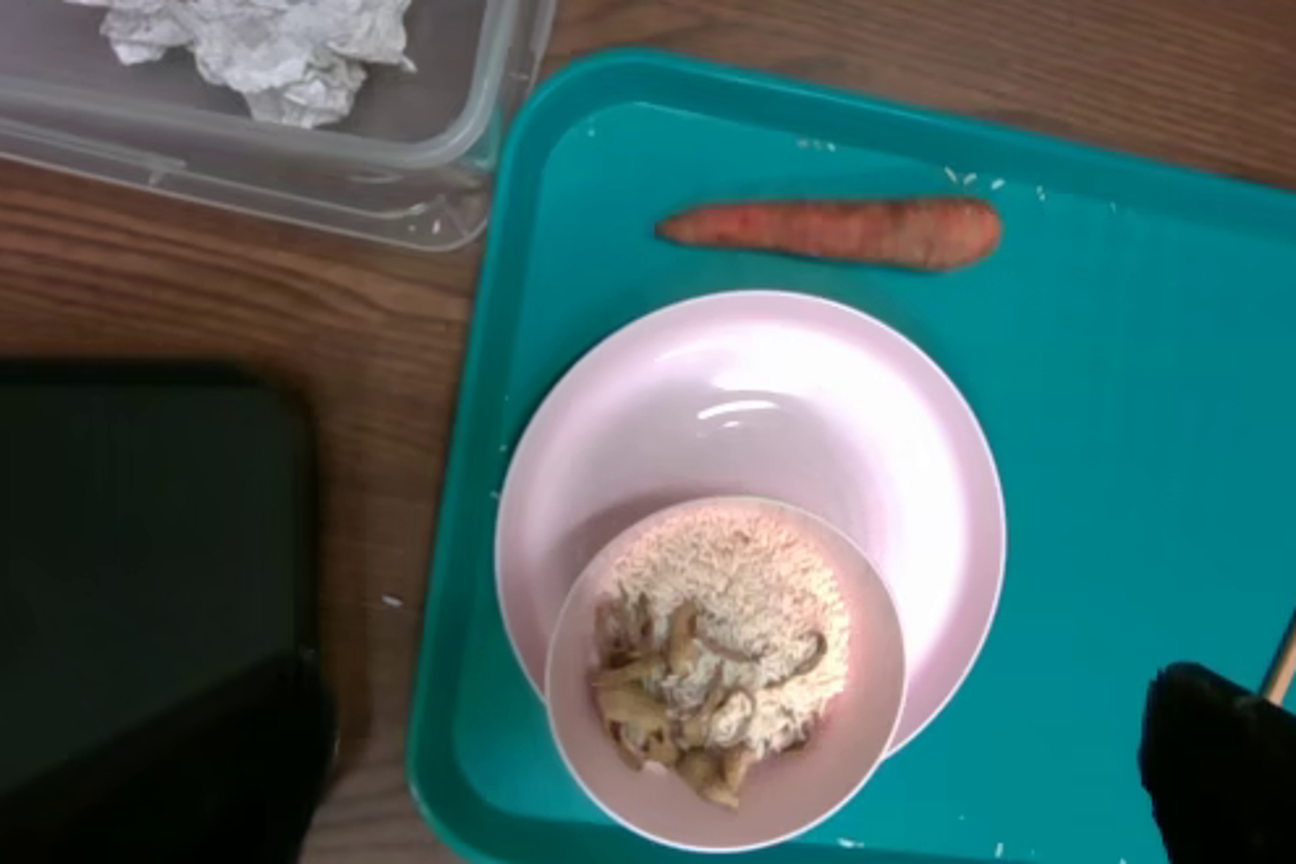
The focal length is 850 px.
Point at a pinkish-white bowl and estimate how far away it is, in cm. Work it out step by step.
Pixel: (799, 786)
Opposite edges: (545, 675), (904, 675)
Span in pixels = 904 - 545 = 359 px
Actual span ≈ 12.3 cm
Depth = focal length × actual span / span in pixels = 850 × 12.3 / 359 = 29.1 cm
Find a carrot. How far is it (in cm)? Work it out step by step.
Pixel: (933, 234)
Opposite edges: (658, 233), (998, 233)
Span in pixels = 998 - 658 = 340 px
Actual span ≈ 12.3 cm
Depth = focal length × actual span / span in pixels = 850 × 12.3 / 340 = 30.8 cm
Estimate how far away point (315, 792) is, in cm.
9.3
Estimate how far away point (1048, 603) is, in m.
0.34
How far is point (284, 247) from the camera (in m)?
0.30
